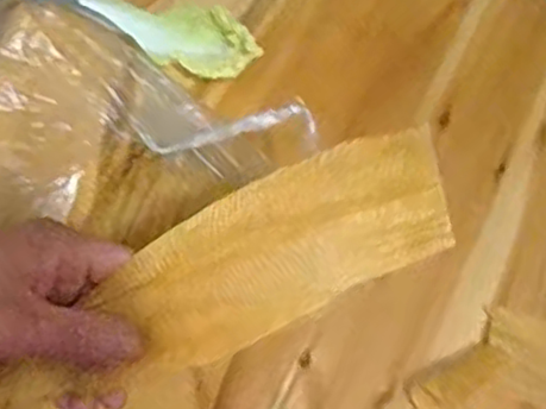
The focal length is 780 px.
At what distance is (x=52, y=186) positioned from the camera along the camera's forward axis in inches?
21.61

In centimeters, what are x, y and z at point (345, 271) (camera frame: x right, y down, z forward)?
(3.6, 3.3, 38.3)

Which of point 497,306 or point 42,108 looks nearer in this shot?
point 42,108

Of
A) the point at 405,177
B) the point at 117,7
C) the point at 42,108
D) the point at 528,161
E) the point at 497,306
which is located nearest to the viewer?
the point at 405,177

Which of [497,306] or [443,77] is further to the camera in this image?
[443,77]

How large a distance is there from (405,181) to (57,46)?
0.322m

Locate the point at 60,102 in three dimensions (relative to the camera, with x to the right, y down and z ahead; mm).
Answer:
(-150, -72, 576)

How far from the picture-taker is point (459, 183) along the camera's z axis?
0.691 meters

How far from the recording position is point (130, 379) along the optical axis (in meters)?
0.399

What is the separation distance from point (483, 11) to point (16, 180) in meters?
0.505

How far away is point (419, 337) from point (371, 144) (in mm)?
302

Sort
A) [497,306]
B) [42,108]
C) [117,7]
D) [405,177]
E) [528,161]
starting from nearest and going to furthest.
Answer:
[405,177], [42,108], [497,306], [528,161], [117,7]

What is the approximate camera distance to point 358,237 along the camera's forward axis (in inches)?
15.09

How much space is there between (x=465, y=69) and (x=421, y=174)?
42.7 centimetres

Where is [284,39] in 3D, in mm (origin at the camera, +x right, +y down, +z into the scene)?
(13, -167, 800)

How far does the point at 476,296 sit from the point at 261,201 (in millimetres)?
318

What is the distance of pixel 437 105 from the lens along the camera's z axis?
738 mm

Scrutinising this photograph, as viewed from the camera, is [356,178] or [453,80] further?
[453,80]

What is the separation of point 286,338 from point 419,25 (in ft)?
1.191

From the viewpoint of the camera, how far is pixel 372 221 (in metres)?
0.382

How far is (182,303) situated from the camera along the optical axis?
397 mm

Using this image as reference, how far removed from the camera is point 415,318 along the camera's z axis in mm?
644

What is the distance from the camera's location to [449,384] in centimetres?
56.9
